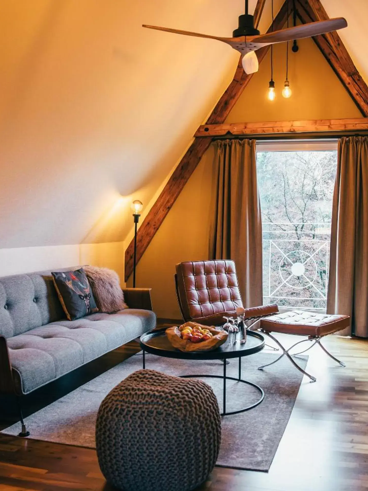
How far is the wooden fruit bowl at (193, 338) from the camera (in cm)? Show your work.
Edge pixels: (166, 336), (227, 336)
Actual size ~ 37.7 cm
Size in the image = 227 - 166 = 61 px
Focal length ~ 510 px
Depth = focal length * actual size / size in the image = 510 * 37.7 / 61 = 315.2 cm
